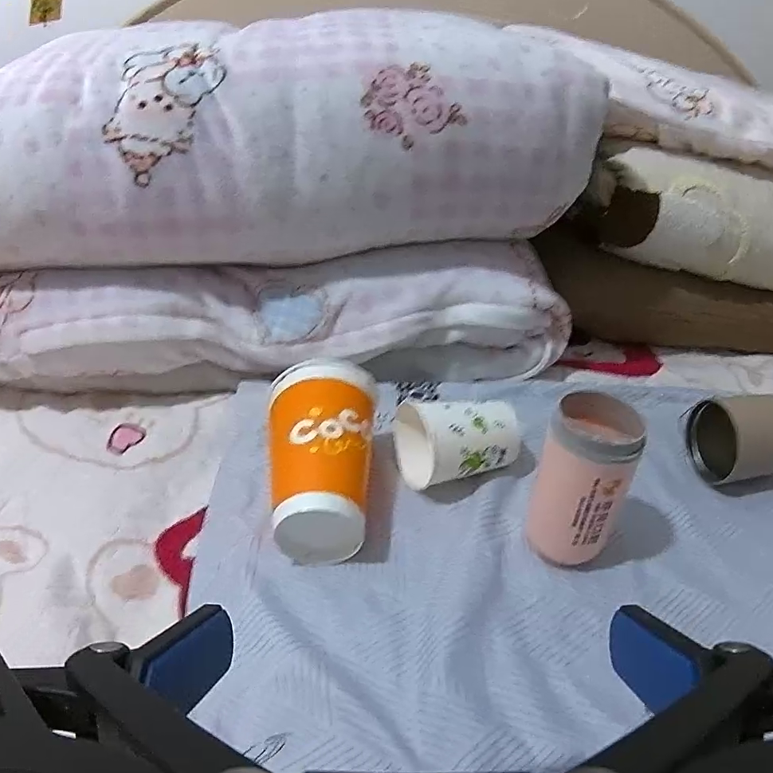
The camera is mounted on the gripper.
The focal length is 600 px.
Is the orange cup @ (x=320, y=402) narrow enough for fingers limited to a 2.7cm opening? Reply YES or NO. NO
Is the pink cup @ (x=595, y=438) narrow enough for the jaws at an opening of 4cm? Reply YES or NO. NO
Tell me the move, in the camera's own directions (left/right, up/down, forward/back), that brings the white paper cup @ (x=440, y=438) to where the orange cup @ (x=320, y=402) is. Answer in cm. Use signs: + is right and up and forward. [-8.3, 2.5, -0.4]
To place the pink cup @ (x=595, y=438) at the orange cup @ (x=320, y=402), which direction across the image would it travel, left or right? left
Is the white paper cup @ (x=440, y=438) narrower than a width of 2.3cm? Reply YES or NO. NO
